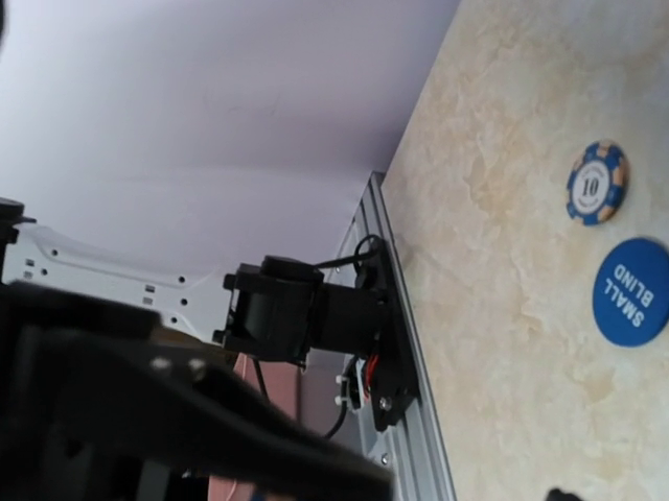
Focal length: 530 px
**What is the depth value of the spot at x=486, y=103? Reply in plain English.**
0.394 meters.

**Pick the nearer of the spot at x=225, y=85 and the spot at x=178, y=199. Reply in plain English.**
The spot at x=225, y=85, I think.

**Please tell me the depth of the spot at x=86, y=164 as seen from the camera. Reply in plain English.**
The camera is 0.623 meters from the spot at x=86, y=164.

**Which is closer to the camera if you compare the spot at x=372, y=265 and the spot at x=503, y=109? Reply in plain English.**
That's the spot at x=503, y=109.

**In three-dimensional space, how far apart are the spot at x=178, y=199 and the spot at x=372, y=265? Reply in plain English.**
The distance is about 0.280 meters.

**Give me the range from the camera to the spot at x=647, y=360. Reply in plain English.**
It's 0.203 meters away.

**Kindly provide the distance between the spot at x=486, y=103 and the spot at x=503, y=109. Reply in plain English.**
Just about 0.030 meters.

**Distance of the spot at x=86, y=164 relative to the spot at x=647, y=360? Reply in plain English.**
It comes to 0.624 meters.

